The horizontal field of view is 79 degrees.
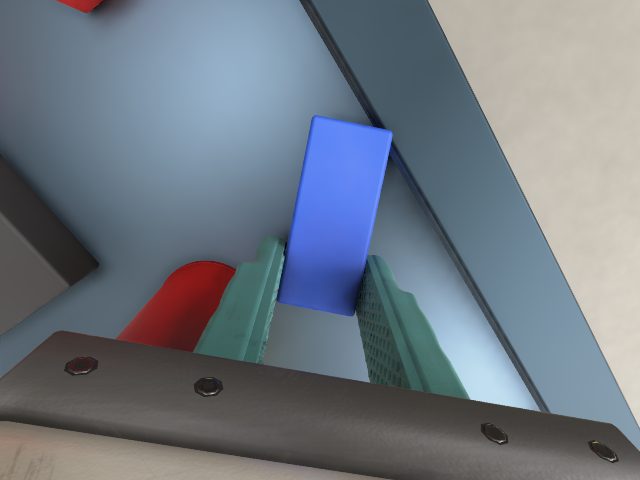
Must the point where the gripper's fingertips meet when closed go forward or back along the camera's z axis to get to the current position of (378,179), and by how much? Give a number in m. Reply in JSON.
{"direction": "back", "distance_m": 0.021}

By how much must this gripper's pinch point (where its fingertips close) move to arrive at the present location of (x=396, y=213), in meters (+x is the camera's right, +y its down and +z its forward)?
(0.041, -0.028, 0.024)

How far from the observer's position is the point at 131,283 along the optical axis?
0.725 ft

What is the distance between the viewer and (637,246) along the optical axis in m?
1.176

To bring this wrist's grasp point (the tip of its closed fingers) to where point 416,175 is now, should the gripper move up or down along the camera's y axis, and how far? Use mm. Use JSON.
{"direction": "up", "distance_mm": 43}

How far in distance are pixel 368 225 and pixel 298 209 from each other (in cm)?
3.1

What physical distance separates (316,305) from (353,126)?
0.078 metres

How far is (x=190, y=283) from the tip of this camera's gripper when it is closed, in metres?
0.064

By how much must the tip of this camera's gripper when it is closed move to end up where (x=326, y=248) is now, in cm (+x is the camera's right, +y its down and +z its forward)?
(0.2, -1.0, -1.9)

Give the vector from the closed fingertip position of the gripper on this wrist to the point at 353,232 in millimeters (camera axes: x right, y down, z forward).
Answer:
(14, -17, -20)

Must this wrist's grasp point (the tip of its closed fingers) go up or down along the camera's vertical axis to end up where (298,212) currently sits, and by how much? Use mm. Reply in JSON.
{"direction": "up", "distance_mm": 26}

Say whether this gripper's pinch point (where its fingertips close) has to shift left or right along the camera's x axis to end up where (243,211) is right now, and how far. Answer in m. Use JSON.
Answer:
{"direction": "left", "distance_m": 0.042}

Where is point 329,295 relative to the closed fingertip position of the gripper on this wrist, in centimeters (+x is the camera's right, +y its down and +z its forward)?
(0.4, 1.0, -1.8)

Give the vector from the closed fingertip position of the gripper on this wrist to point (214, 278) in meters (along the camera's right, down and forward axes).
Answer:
(-0.055, 0.006, 0.014)

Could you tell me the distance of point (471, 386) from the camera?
24.5cm

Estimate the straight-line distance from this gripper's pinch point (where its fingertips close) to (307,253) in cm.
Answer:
2.2

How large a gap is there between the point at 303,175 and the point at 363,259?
0.144ft

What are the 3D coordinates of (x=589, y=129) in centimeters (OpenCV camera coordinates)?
(74.2, -30.4, 106.7)

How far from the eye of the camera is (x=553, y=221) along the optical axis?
114.9 centimetres

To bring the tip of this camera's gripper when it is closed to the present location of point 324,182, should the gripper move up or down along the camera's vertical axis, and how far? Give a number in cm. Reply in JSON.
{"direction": "up", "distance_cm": 3.8}
